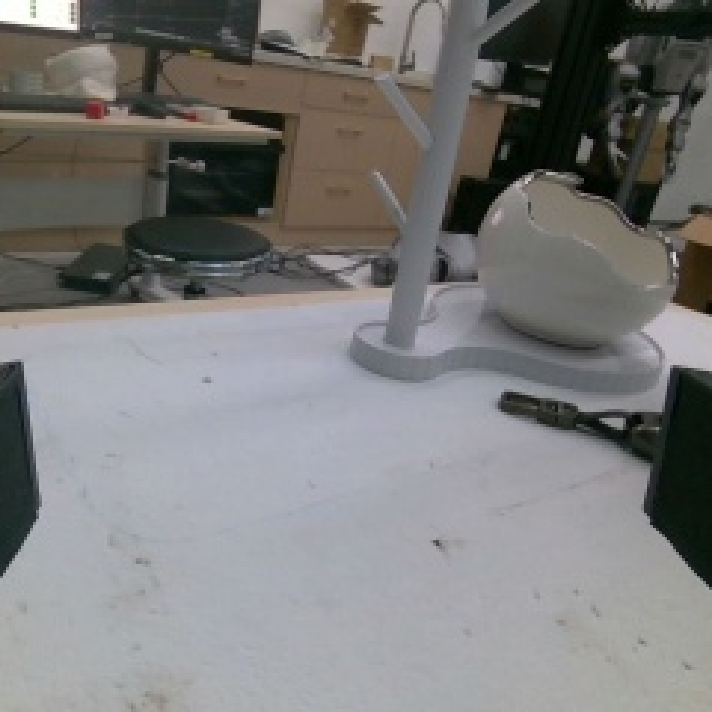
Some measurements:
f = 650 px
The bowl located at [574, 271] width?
About 12.7 cm.
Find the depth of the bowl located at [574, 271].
About 40.1 cm.
